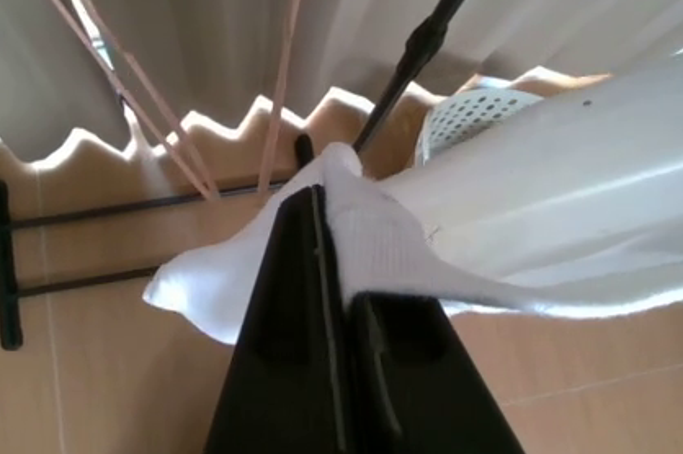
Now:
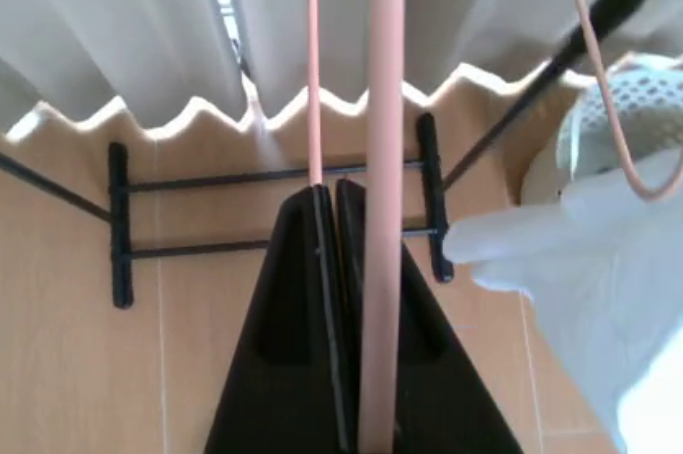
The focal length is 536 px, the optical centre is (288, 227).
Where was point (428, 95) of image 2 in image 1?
[304, 117]
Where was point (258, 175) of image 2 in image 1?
[148, 203]
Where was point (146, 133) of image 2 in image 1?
[26, 166]
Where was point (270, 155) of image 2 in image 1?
[157, 183]
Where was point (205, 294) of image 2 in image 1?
[99, 326]
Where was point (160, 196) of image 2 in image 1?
[46, 231]
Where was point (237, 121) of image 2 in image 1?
[122, 150]
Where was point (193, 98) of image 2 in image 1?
[74, 130]
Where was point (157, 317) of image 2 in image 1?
[50, 355]
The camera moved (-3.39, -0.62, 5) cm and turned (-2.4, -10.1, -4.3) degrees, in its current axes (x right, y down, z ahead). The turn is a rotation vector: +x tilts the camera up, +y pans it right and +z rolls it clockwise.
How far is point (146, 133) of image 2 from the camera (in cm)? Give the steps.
Same point in image 1: (26, 166)
Lens distortion: small
With the camera's turn undone = (26, 166) rotated by (2.4, 10.1, 4.3) degrees = (139, 133)
Parallax in x = 139 - 146 = -7 px, too small to triangulate
Depth by eye ≈ 136.4 cm
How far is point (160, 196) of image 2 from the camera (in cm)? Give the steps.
Same point in image 1: (46, 231)
Lens distortion: small
With the camera's turn undone = (46, 231) rotated by (2.4, 10.1, 4.3) degrees = (153, 195)
Parallax in x = 153 - 160 = -7 px, too small to triangulate
Depth by eye ≈ 132.6 cm
